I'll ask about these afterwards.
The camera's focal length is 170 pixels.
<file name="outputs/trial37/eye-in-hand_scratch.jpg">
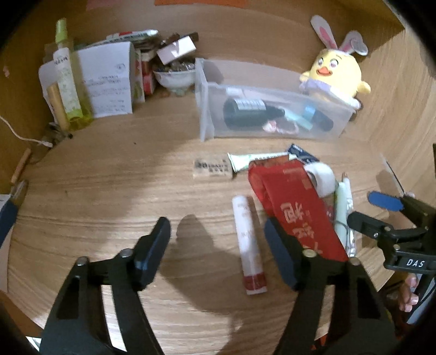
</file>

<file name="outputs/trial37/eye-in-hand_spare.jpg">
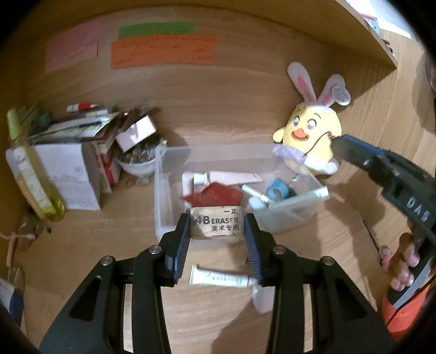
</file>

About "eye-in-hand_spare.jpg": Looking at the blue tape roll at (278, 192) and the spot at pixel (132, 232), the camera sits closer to the spot at pixel (132, 232).
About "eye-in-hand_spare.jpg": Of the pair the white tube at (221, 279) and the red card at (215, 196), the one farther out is the red card.
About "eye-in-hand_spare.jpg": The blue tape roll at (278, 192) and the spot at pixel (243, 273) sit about 16 centimeters from each other.
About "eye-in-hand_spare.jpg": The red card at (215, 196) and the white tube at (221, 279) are 12 centimeters apart.
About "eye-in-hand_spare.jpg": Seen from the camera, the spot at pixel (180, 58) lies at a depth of 26 centimeters.
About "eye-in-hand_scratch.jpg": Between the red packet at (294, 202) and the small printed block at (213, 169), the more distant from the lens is the small printed block.
